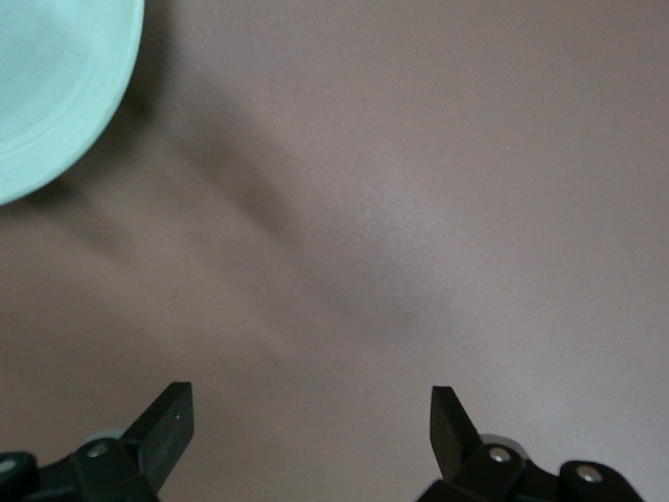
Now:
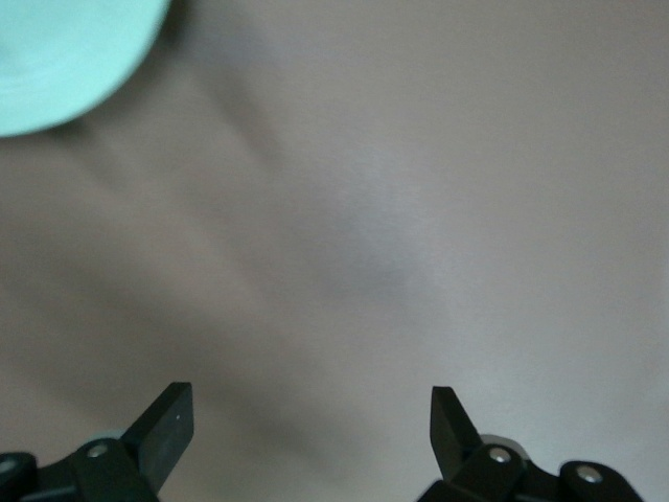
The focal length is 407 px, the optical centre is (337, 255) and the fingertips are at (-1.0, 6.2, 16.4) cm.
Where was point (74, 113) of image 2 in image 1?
[50, 176]
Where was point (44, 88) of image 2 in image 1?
[16, 159]
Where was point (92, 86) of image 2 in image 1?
[61, 151]
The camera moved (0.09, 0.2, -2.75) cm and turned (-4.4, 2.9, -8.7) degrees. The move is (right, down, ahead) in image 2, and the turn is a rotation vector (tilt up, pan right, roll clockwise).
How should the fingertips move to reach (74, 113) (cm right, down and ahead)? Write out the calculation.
Same point in image 1: (50, 176)
Lens distortion: small
Without the rotation = (50, 176) rotated by (4.4, -2.9, 8.7) degrees = (30, 92)
Parallax in x = 30 - 74 = -44 px
Pixels from centre = 30 - 337 = -307 px
Depth = (focal length * move right - pixels from centre * move ahead) / parallax = (407 * 0.09 - (-307) * (-2.75)) / (-44) = (36.63 - 844.25) / (-44) = -807.62 / (-44) = 18.4 cm
Right of the camera: about -12.1 cm
Down from the camera: about -6.5 cm
From the fingertips = (right, down, depth) - fingertips = (-12.1, -6.5, 18.4) - (-1.0, 6.2, 16.4) = (-11.1, -12.7, 2.0) cm
Would the fingertips close on that exact spot? no
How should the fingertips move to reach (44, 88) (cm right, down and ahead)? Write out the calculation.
Same point in image 1: (16, 159)
Lens distortion: small
Without the rotation = (16, 159) rotated by (4.4, -2.9, 8.7) degrees = (-6, 68)
Parallax in x = -6 - 44 = -50 px
Pixels from centre = -6 - 337 = -343 px
Depth = (focal length * move right - pixels from centre * move ahead) / parallax = (407 * 0.09 - (-343) * (-2.75)) / (-50) = (36.63 - 943.25) / (-50) = -906.62 / (-50) = 18.1 cm
Right of the camera: about -13.2 cm
Down from the camera: about -7.5 cm
From the fingertips = (right, down, depth) - fingertips = (-13.2, -7.5, 18.1) - (-1.0, 6.2, 16.4) = (-12.2, -13.7, 1.7) cm
Would the fingertips close on that exact spot? no
